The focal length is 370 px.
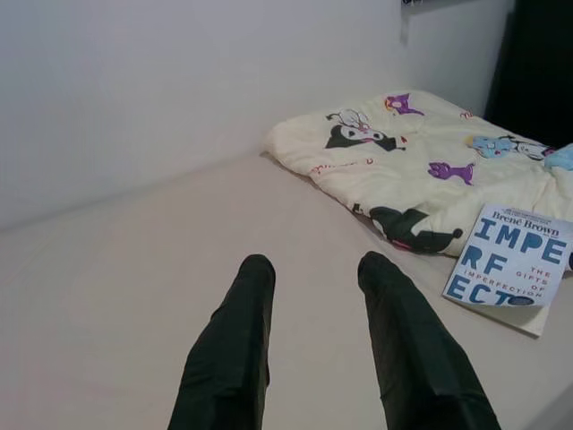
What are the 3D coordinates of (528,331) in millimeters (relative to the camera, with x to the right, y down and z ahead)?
(371, 180, 559)

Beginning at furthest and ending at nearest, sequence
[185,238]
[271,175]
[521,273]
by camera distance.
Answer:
[271,175] > [185,238] > [521,273]

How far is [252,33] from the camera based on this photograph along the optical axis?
92.6 centimetres

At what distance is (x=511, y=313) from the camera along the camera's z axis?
57.6 cm

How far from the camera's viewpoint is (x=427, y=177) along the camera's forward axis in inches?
33.19

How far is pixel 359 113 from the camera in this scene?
112.5 cm

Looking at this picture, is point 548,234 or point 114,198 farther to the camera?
point 114,198

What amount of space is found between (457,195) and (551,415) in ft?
1.36

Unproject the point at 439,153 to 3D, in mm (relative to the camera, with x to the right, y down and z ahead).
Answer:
(389, -158, 939)

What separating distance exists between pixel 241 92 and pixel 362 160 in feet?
1.24

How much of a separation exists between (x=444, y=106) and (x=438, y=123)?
12.8 centimetres

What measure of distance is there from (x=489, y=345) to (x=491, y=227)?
21.6 cm

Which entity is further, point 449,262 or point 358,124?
point 358,124

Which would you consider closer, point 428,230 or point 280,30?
point 428,230

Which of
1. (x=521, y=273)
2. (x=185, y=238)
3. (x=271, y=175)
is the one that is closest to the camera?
(x=521, y=273)

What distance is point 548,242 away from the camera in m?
0.62

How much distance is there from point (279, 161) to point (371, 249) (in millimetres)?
411

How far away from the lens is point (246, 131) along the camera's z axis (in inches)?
41.52

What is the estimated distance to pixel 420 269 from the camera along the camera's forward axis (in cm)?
68.3

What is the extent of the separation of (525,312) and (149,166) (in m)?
0.88

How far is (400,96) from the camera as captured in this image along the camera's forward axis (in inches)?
47.28

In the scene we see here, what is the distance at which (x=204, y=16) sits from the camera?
0.85m

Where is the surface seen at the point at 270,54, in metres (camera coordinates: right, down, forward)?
(-0.047, -0.432, 0.980)
